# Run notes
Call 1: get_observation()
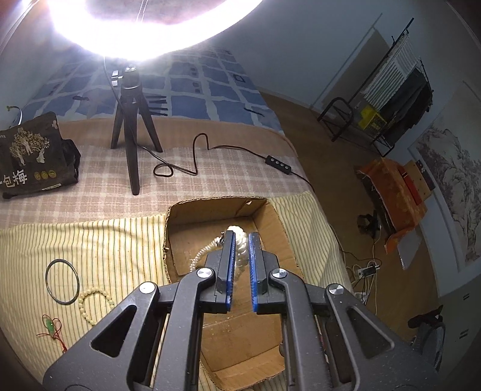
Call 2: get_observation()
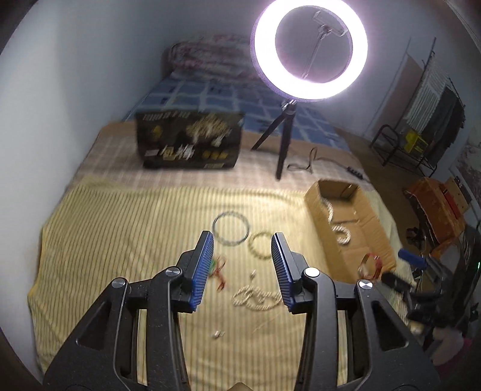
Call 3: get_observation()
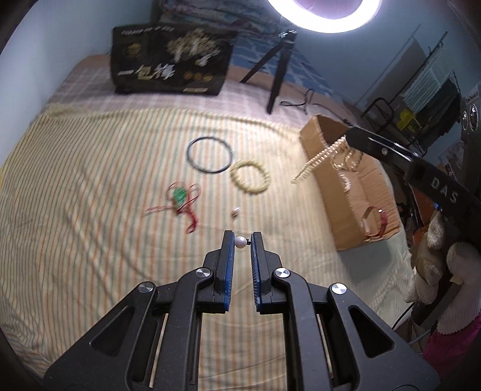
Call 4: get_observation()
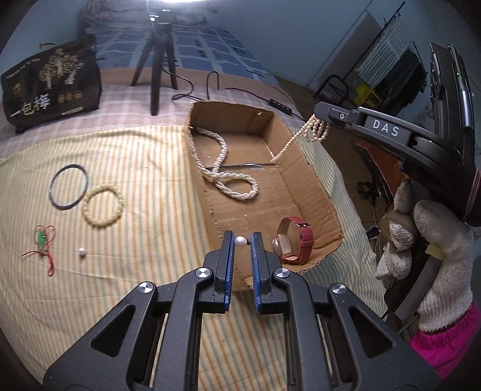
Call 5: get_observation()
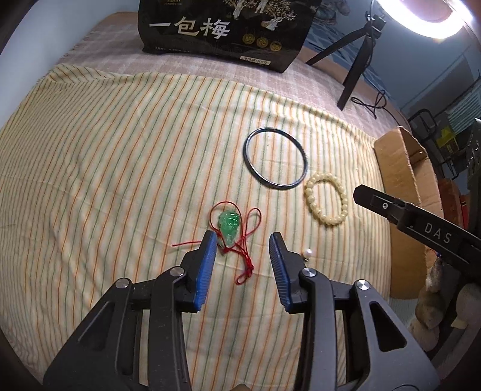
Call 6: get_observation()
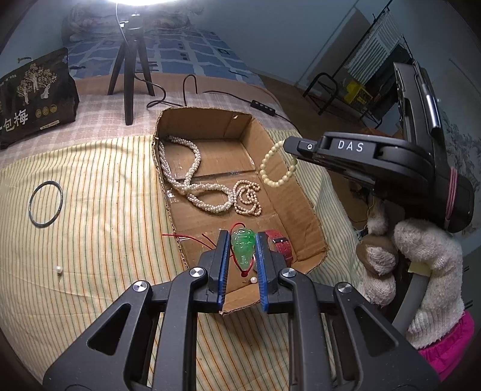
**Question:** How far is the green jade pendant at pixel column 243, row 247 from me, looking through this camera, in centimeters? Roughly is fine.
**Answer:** 13

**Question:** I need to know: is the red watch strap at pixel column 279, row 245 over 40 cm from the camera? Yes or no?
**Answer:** No

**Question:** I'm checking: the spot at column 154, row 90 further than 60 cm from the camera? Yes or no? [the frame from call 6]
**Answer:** No

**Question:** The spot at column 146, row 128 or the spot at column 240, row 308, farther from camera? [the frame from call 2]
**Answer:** spot at column 146, row 128

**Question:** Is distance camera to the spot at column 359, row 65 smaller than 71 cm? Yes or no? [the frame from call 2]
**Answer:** Yes

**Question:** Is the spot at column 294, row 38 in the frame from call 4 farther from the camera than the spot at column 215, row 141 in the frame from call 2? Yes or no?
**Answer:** Yes

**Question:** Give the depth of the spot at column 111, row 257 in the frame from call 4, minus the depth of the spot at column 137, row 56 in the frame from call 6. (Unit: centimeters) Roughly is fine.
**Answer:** -29

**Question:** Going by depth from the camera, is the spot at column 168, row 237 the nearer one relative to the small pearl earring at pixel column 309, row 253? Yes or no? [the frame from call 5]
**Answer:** Yes

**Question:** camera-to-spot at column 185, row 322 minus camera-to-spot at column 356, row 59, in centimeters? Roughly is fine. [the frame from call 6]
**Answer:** -114

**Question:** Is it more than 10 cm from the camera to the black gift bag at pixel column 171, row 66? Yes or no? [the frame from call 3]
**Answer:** Yes

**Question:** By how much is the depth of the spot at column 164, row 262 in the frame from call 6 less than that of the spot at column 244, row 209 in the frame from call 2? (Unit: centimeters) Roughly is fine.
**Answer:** 20

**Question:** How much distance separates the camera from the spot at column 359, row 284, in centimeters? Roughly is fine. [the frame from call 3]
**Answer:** 25

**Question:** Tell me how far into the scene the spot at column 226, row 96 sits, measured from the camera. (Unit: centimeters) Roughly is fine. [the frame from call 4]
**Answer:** 41

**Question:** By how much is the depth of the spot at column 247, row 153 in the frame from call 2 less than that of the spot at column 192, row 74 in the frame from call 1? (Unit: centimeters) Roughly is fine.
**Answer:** 12

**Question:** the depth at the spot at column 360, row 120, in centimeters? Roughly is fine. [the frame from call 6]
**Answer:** 247

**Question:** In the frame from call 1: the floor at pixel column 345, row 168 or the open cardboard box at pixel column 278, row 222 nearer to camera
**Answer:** open cardboard box

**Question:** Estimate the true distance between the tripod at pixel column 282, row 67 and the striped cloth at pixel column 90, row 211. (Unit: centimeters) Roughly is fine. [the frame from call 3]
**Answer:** 43

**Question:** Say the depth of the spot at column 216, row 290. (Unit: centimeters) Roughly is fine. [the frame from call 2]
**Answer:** 27

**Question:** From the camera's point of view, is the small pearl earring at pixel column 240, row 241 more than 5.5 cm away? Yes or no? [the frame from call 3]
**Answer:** Yes

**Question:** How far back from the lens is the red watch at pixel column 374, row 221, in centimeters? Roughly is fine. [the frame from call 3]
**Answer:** 33

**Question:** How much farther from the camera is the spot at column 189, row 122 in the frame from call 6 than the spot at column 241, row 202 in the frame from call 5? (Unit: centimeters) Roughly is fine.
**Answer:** 11

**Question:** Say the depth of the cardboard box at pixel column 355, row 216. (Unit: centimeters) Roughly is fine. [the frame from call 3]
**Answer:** 23

